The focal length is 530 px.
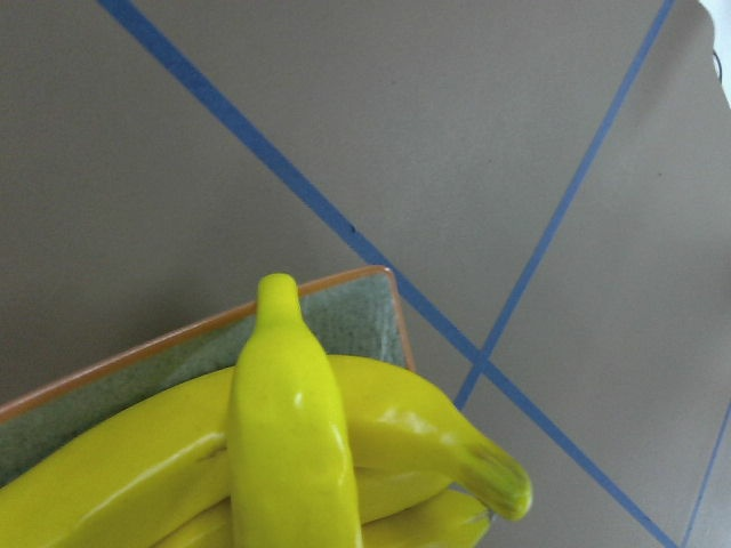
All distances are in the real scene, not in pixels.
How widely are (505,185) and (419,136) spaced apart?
8.7 centimetres

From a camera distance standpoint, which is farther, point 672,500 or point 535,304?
point 672,500

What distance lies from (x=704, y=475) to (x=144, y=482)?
2.182 ft

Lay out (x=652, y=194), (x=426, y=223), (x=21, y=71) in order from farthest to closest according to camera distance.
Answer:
(x=652, y=194), (x=426, y=223), (x=21, y=71)

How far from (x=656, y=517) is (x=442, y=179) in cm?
44.1

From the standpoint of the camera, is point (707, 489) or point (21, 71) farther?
point (707, 489)

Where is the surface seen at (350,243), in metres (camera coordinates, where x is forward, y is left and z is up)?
(0.304, 0.009, 0.019)

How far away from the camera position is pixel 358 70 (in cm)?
30.2

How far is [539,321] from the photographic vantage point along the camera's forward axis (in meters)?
0.412

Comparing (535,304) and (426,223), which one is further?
(535,304)

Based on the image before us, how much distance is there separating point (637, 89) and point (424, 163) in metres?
0.278

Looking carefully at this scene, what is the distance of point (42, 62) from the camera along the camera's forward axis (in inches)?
8.35

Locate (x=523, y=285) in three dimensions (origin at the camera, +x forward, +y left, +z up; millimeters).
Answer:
(398, -119, -7)

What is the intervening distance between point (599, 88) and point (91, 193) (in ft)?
1.324

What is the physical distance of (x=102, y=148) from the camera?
0.226 m

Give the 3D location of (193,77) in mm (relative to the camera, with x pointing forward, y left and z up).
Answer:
(248, 80, 93)

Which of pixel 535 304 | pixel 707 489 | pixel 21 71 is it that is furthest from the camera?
pixel 707 489

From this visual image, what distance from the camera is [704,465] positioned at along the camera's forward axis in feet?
1.986

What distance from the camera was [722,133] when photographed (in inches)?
23.62

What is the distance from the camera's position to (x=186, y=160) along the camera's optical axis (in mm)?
248

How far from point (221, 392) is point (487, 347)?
0.245 metres

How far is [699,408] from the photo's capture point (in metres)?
0.592

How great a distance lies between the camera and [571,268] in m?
0.434
